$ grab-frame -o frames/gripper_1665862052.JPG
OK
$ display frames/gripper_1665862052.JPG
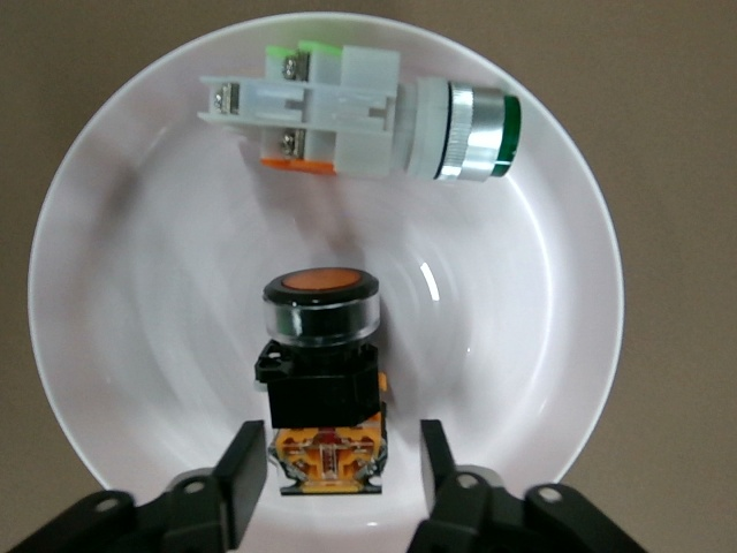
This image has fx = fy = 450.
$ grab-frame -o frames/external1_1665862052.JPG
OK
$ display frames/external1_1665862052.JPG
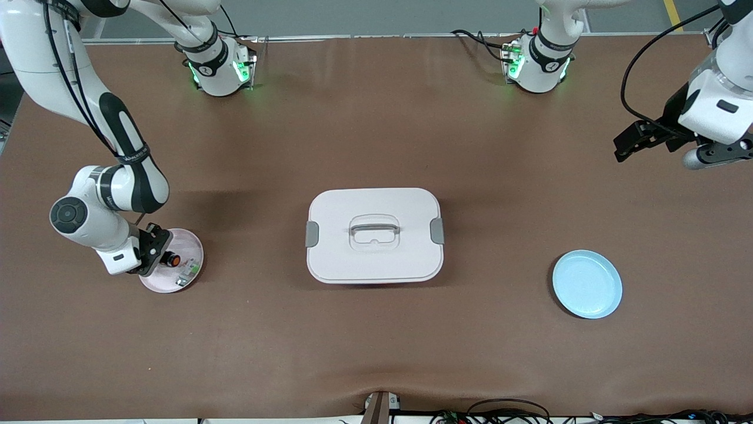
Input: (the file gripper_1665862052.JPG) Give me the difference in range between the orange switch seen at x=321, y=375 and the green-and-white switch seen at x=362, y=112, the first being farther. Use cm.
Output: 2.0cm
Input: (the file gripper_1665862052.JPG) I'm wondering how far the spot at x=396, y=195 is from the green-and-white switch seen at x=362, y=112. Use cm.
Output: 4.2cm
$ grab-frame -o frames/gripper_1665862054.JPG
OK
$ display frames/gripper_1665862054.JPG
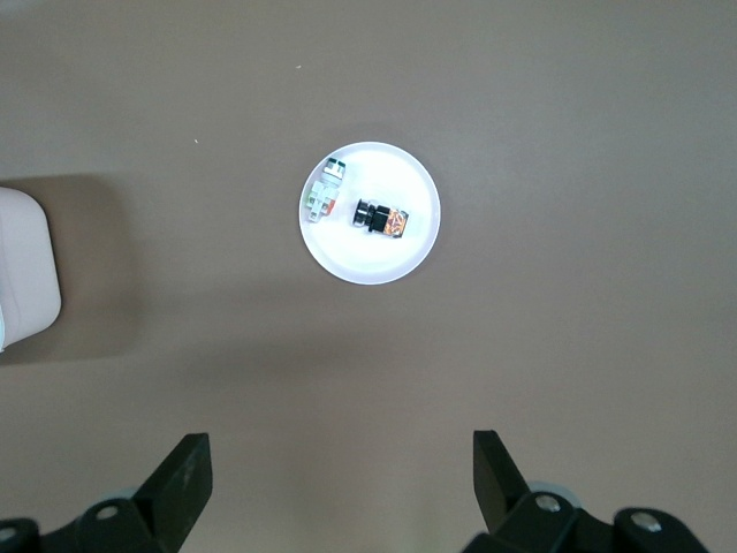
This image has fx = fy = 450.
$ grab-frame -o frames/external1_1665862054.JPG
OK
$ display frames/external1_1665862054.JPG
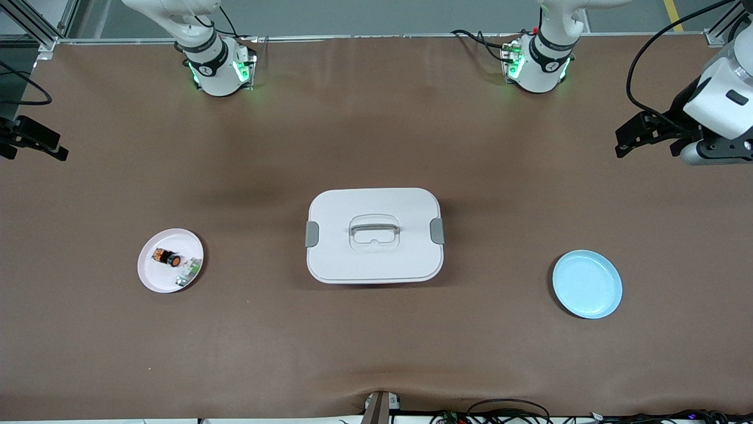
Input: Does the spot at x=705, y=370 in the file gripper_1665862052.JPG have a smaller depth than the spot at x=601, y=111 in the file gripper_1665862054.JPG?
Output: yes
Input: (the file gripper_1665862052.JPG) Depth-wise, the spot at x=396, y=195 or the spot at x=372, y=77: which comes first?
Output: the spot at x=372, y=77
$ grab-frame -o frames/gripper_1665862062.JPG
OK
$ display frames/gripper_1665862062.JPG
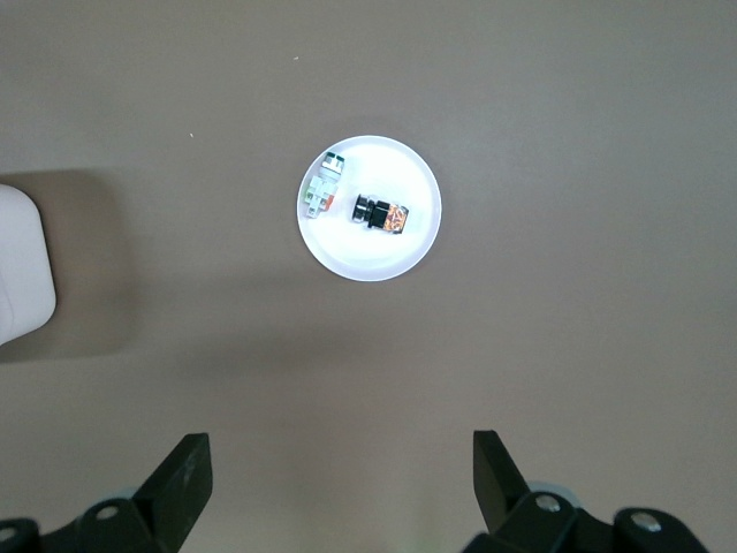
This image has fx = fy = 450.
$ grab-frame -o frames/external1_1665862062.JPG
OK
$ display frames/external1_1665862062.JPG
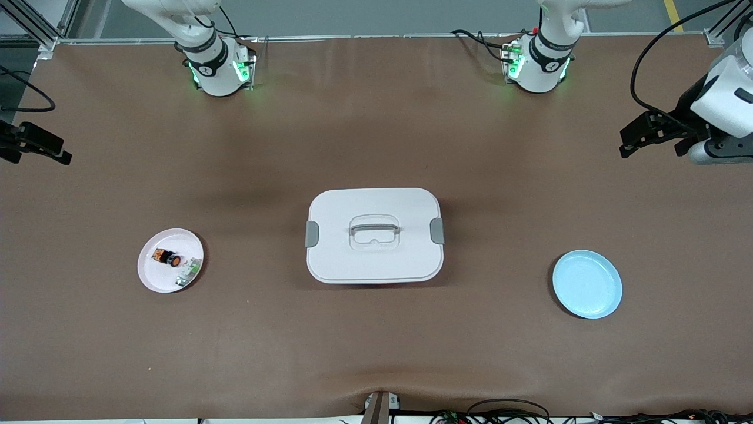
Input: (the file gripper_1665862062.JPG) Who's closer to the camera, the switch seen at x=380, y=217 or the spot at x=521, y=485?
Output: the spot at x=521, y=485
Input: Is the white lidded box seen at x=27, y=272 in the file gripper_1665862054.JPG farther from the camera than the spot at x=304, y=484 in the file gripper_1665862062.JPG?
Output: no
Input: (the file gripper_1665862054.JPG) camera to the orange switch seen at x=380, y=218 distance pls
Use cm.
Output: 56.9cm
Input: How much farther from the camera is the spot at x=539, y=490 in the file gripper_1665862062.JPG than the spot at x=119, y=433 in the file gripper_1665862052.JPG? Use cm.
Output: 48.4cm
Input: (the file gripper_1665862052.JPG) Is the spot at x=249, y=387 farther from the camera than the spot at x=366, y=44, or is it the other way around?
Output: the spot at x=249, y=387
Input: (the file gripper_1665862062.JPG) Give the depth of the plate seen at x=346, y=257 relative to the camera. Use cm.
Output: 59.1cm
